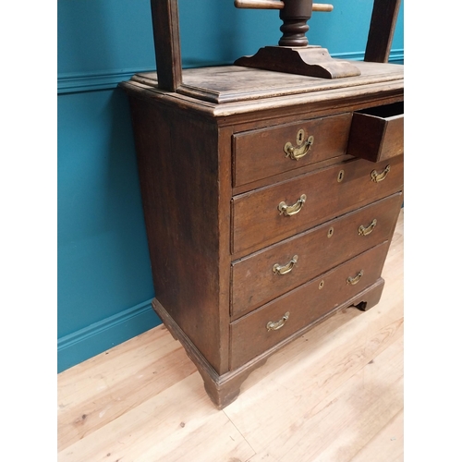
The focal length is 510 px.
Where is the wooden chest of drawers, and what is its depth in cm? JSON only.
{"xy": [266, 204], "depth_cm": 135.2}
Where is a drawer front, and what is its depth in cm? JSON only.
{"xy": [310, 254], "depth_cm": 158.1}
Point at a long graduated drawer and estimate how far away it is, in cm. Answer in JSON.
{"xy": [310, 200], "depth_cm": 145.5}
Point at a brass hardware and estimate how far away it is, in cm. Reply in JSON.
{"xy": [300, 144], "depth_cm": 133.2}
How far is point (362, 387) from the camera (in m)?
1.733
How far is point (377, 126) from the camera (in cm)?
134.5
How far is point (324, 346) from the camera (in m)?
1.896
